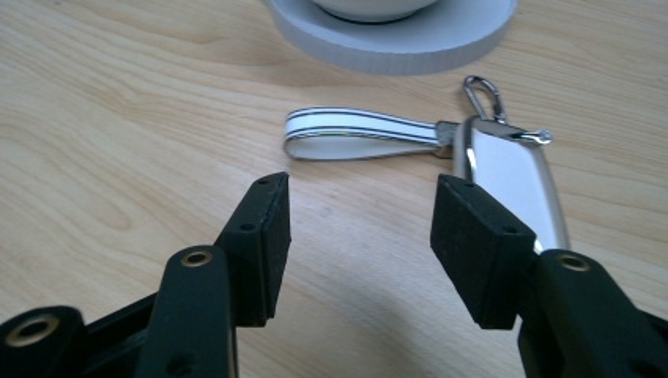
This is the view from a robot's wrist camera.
- Camera-to-key fob seen at column 512, row 178 range?
- approximately 14.0 centimeters
- Report the depth value at the surface at column 456, row 295.
- approximately 13.2 centimeters
- How far off is the small metal clip seen at column 479, row 93 from whoever took this picture?
- approximately 19.4 centimeters
